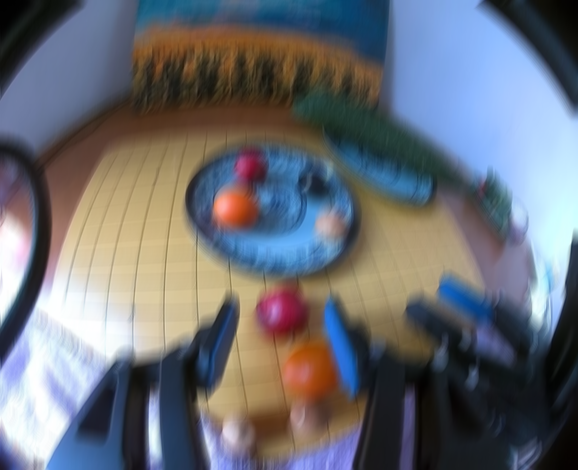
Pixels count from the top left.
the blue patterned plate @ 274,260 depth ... 157 millimeters
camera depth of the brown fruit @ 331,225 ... 157 millimeters
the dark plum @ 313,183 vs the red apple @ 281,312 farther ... the dark plum
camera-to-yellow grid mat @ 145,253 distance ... 146 millimeters
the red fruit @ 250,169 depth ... 173 millimeters
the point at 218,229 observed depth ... 162 millimeters
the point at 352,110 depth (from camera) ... 249 millimeters
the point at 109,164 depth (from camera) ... 190 millimeters
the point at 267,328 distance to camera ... 117 millimeters
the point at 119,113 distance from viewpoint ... 262 millimeters
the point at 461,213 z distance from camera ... 268 millimeters
